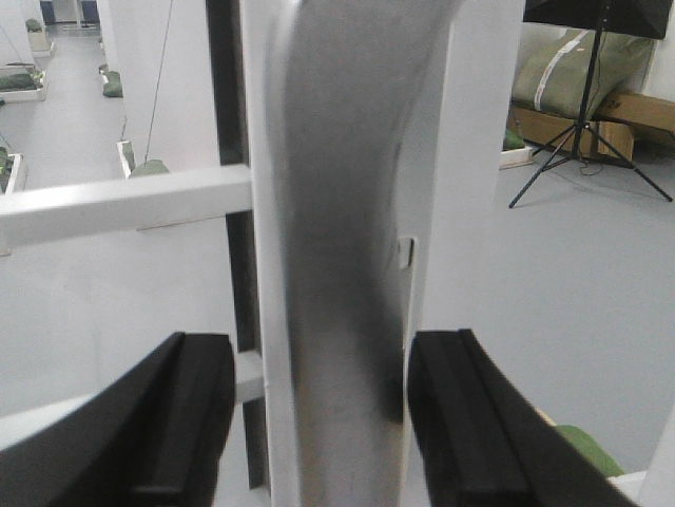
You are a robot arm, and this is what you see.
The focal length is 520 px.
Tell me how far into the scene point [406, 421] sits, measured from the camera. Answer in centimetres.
Approximately 12.7 cm.
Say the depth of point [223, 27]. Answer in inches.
I'd estimate 8.5 in.
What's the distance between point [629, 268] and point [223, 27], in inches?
85.6 in or so.
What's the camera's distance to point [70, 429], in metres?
Roughly 0.078 m from the viewpoint.
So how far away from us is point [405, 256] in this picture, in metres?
About 0.229 m.
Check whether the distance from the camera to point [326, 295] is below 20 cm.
Yep
